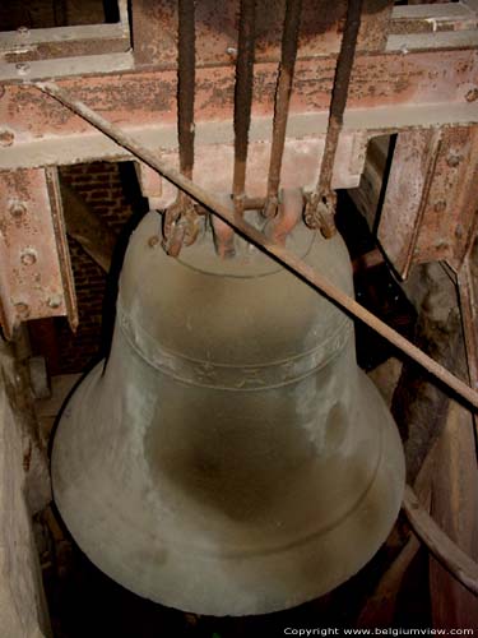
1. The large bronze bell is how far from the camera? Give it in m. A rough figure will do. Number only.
2.8
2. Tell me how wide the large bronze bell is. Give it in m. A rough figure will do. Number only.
1.0
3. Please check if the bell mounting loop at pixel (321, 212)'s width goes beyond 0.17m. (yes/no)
No
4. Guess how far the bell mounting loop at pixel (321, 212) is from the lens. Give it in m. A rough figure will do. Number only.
2.7
